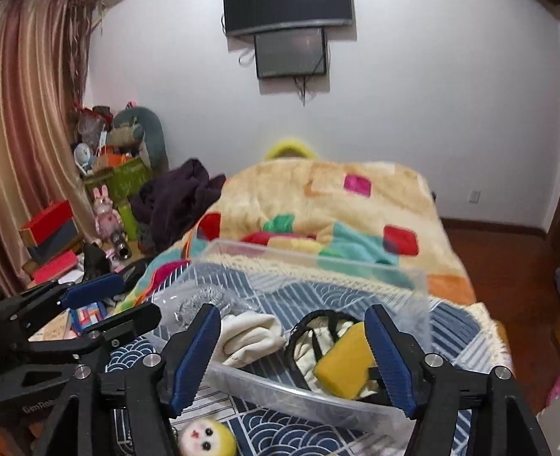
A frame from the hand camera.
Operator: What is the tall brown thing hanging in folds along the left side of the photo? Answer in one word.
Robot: Curtain
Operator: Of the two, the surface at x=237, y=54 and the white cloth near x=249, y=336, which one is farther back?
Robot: The surface at x=237, y=54
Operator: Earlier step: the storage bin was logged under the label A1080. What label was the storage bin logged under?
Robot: It was logged under A1080.
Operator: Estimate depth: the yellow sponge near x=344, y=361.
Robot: 18.0 cm
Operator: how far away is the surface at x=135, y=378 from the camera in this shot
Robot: 6.1 cm
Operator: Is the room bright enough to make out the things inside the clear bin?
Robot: Yes, the room is lit well enough to see the things in the bin.
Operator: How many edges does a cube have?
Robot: Twelve edges
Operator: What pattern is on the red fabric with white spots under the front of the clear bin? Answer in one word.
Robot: Dotted
